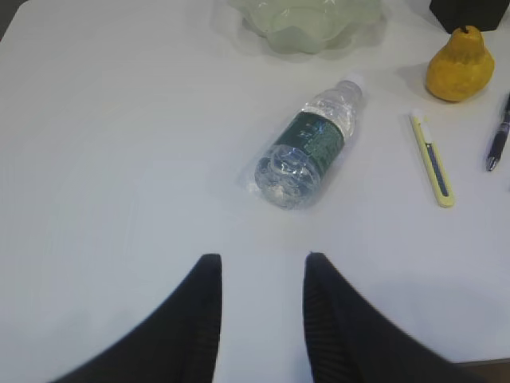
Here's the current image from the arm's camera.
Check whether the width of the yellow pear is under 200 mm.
Yes.
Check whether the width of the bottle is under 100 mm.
Yes.
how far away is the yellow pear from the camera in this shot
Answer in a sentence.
I'd say 439 mm.
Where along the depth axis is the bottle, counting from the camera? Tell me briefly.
Estimated at 355 mm.
